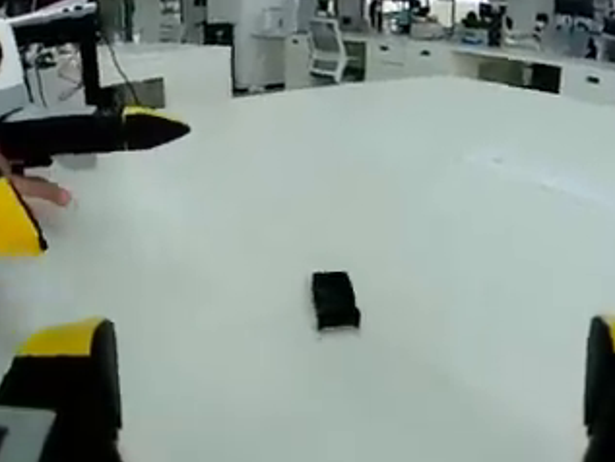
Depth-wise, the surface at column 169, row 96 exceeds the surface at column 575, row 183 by 168.2 centimeters.
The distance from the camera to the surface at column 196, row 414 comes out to 14.8 centimeters.
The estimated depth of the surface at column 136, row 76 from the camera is 188.5 centimeters.
